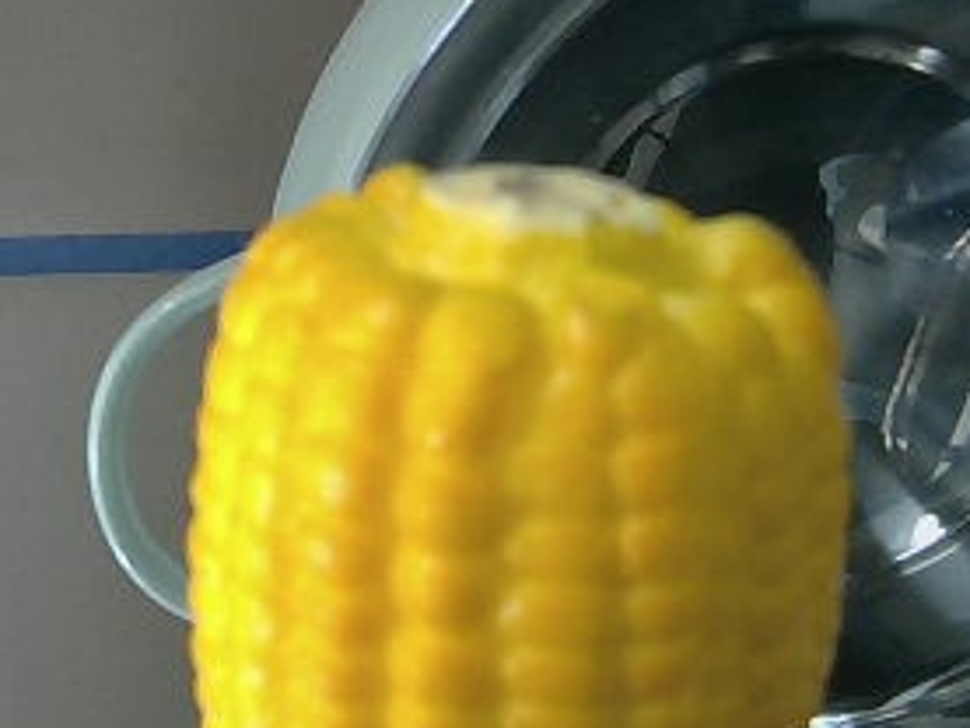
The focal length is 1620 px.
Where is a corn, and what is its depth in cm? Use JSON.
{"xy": [520, 495], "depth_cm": 11.0}
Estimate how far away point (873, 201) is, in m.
0.371
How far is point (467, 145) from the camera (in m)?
0.269
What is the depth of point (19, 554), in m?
0.419
